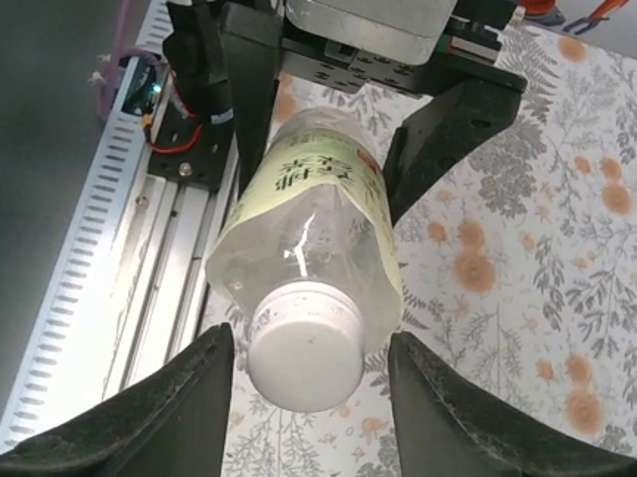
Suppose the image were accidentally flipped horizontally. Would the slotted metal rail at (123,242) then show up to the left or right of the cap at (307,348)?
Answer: right
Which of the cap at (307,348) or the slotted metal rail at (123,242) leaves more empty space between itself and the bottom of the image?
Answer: the slotted metal rail
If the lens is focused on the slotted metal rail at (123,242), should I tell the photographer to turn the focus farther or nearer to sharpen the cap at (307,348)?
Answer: nearer
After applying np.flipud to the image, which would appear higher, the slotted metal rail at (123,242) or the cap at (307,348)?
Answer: the cap
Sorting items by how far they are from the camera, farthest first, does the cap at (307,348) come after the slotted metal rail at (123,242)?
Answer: yes
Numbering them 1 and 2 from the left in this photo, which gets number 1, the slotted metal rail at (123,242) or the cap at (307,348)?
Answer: the slotted metal rail
